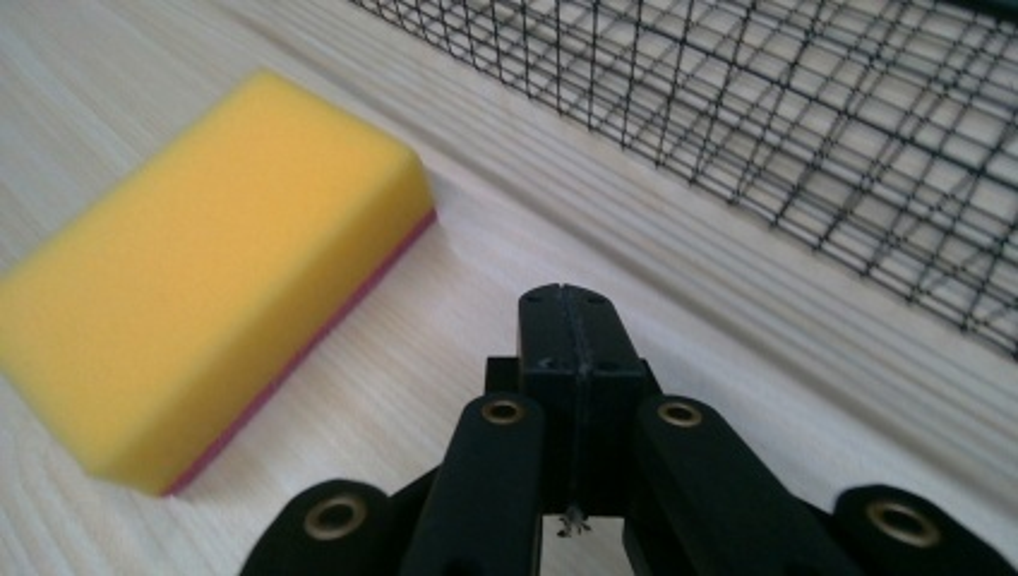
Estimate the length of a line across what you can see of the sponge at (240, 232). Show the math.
True size ≈ 10.8 cm
Endpoints: (48, 425), (355, 118)
Size in pixels = √((355 - 48)² + (425 - 118)²) = 434 px
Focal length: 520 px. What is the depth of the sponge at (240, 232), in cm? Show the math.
Depth = focal length · true size / size in pixels = 520 · 10.8 / 434 = 12.9 cm
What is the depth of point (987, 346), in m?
0.134
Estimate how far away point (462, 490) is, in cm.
5.6
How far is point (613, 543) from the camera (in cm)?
11.4
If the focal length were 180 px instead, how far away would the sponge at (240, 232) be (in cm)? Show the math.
Depth = focal length · true size / size in pixels = 180 · 10.8 / 434 = 4.5 cm
